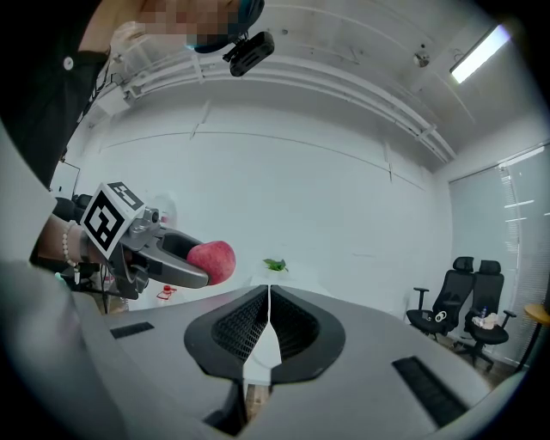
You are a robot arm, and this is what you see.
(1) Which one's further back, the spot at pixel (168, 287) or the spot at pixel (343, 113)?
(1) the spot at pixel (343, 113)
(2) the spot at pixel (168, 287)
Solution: 1
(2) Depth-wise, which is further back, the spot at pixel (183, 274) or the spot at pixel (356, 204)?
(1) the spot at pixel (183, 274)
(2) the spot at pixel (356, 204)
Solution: 2
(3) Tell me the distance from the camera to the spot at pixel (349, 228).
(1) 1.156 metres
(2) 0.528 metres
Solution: 1
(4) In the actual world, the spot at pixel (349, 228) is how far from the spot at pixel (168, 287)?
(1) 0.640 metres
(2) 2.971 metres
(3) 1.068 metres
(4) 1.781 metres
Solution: 4
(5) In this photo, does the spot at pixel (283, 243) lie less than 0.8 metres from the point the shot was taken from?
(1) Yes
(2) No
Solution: 2
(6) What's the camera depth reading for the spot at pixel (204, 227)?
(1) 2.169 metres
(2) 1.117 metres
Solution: 2
